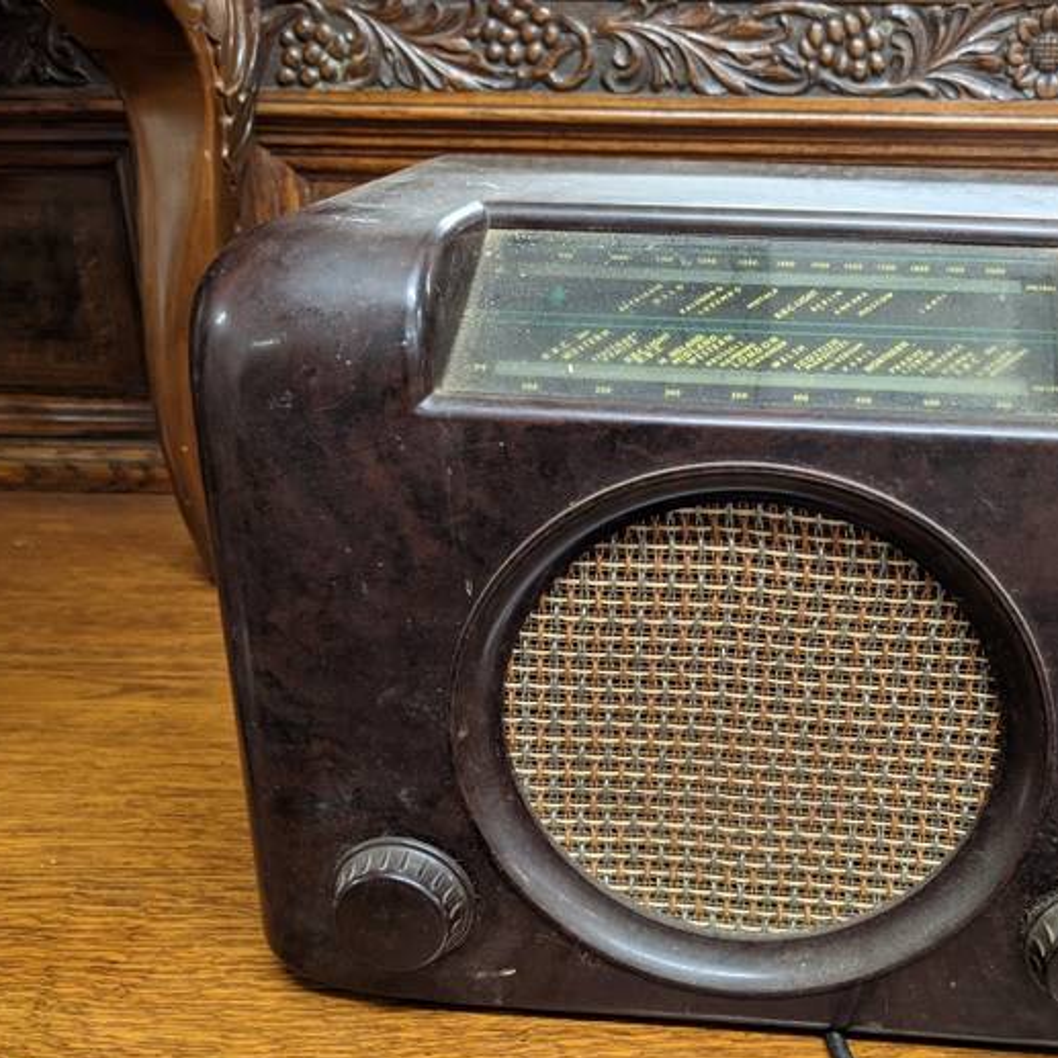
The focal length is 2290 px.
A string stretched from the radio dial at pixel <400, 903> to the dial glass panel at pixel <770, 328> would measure 20.0 cm.
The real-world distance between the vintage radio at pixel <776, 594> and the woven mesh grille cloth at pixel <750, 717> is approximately 3.9 cm.
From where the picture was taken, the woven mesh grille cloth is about 66.5 cm away.
